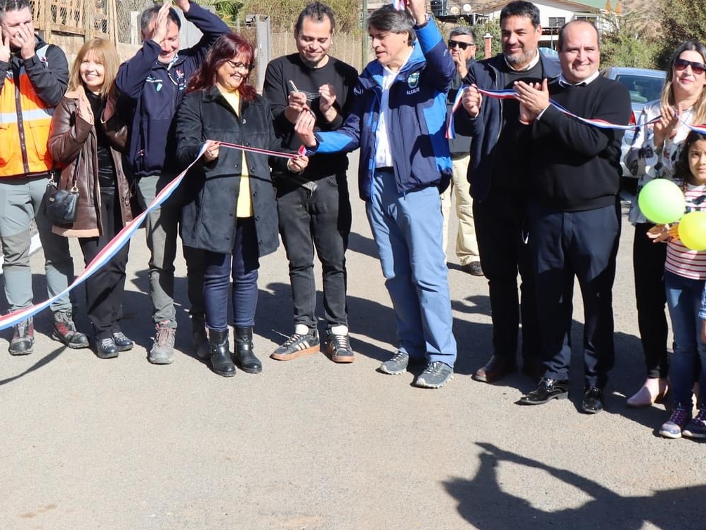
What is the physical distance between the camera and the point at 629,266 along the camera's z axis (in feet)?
31.9

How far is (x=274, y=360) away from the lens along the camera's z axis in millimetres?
6645

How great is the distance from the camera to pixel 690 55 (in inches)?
216

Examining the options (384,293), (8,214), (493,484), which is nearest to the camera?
(493,484)

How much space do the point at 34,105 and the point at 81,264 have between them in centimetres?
256

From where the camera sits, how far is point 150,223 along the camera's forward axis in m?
6.71

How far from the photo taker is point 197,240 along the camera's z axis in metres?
6.26

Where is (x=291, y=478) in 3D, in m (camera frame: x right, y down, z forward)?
(-0.26, 0.91, 4.79)

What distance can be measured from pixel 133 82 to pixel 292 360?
1.91 m

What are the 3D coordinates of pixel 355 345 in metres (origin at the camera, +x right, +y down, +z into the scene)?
(0.01, 0.51, 7.08)

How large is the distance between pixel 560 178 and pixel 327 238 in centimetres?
165

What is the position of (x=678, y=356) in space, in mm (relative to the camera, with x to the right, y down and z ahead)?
(1585, 441, 5396)

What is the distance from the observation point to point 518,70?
6124 millimetres

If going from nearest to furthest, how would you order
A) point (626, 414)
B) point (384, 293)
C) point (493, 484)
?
point (493, 484) → point (626, 414) → point (384, 293)

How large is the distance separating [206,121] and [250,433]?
190 cm

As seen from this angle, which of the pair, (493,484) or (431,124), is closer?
(493,484)

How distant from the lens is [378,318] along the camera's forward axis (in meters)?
7.81

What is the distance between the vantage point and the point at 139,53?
21.6 ft

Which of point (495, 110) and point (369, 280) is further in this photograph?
point (369, 280)

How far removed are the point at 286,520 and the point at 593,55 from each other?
2.89m

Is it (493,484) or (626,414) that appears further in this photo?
(626,414)

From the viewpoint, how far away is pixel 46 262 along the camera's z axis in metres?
6.90

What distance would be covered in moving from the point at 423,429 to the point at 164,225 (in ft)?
7.19
